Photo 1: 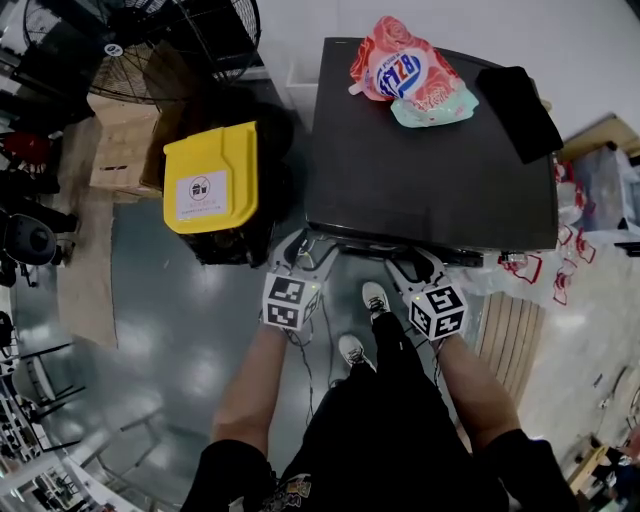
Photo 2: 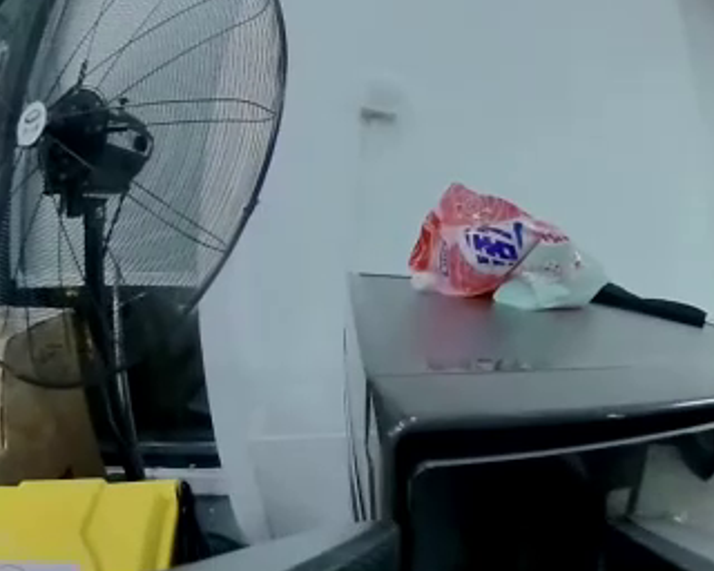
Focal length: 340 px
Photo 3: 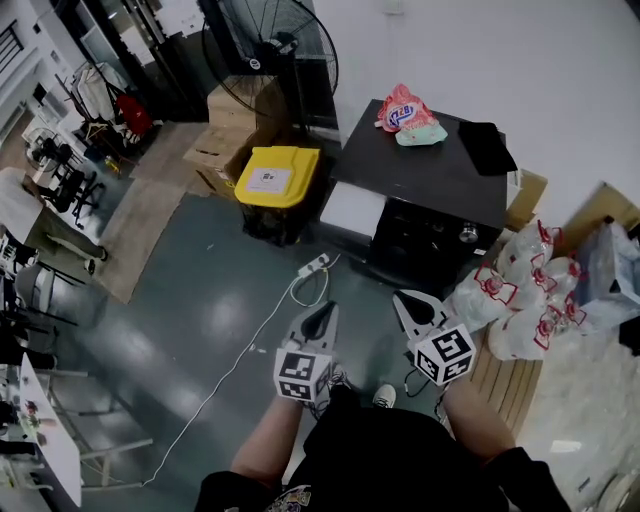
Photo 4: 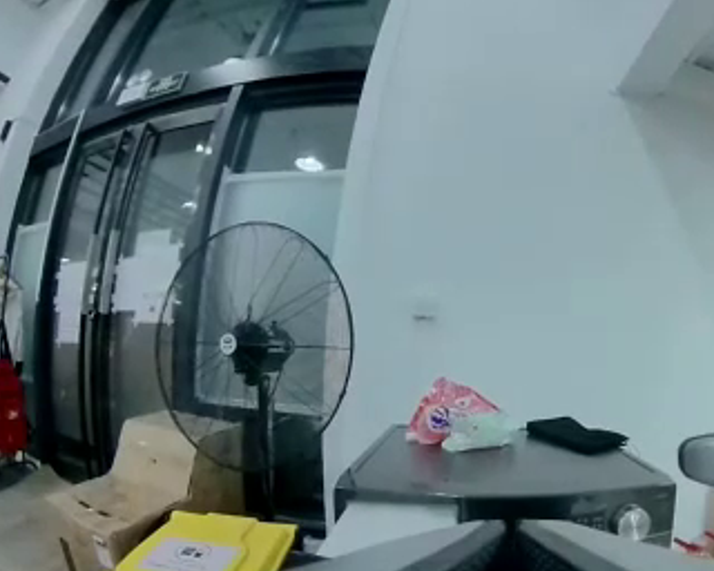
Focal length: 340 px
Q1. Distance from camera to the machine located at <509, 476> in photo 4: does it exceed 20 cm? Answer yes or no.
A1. yes

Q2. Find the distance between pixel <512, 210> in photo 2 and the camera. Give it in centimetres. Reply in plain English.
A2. Depth: 44 cm.

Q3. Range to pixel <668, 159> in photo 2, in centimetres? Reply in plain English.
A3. Around 84 cm.

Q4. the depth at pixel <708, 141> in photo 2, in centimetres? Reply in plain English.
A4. Somewhere near 83 cm.

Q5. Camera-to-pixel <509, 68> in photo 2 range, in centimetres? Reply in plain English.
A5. Close to 80 cm.

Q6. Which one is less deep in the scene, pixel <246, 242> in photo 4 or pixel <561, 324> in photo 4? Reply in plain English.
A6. Pixel <561, 324> in photo 4 is nearer.

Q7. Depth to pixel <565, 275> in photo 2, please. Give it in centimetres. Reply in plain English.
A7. Depth: 32 cm.

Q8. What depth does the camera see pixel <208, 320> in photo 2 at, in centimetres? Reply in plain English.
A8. About 85 cm.

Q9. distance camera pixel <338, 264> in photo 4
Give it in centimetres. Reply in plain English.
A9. Depth: 139 cm.

